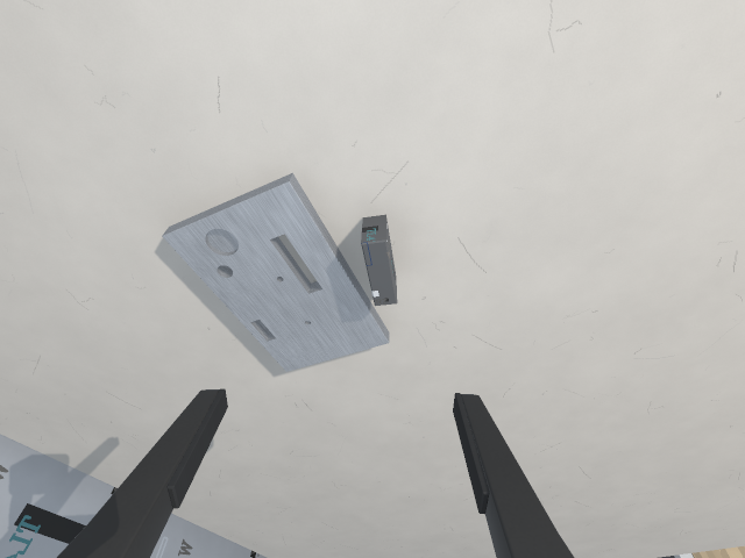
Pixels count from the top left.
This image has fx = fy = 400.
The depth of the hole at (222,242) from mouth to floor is 0.4 cm.
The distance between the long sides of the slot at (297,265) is 1.1 cm.
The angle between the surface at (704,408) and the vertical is 90°.
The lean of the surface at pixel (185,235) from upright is 89°.
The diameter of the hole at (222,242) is 2.1 cm.
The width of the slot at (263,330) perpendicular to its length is 0.8 cm.
